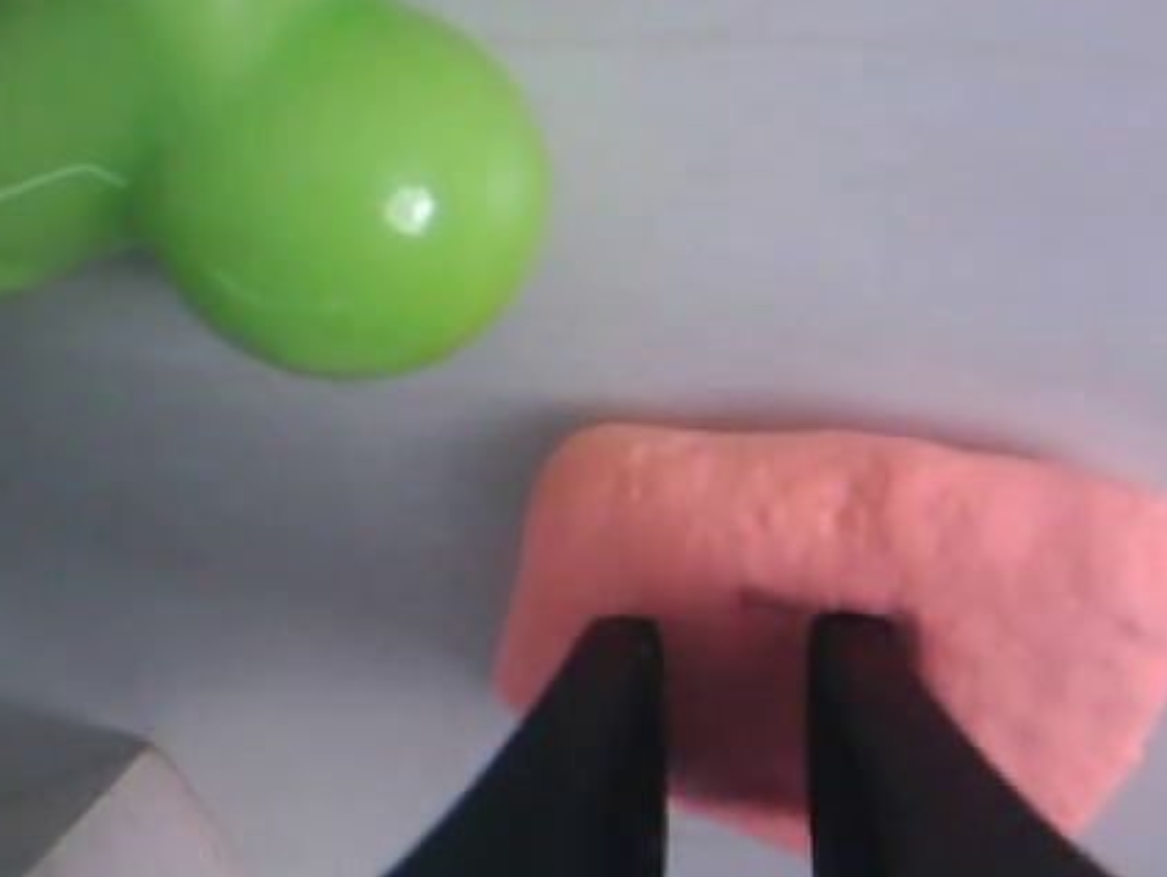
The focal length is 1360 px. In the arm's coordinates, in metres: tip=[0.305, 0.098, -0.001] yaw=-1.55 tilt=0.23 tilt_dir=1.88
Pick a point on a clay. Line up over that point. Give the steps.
Clay: at (980, 562)
Where the gripper would land: (743, 722)
Error right in the image ≈ 0.019 m
Error up in the image ≈ 0.018 m
Image right, in the arm's axes = (cos(yaw), sin(yaw)) = (cos(-1.55), sin(-1.55)) = (0.021, -1.000)
Image up, in the arm's axes = (-sin(yaw), cos(yaw)) = (1.000, 0.021)
Move = error right · image right + error up · image up = 0.019 · (0.021, -1.000) + 0.018 · (1.000, 0.021) = (0.018, -0.019) m
New position = tip + move = (0.305, 0.098) + (0.018, -0.019) = (0.323, 0.079) m
Distance to move = √(0.018² + (-0.019)²) = 0.026 m
Lined up to begin with (within 0.02 m)? 0.026 ≥ 0.02, so no
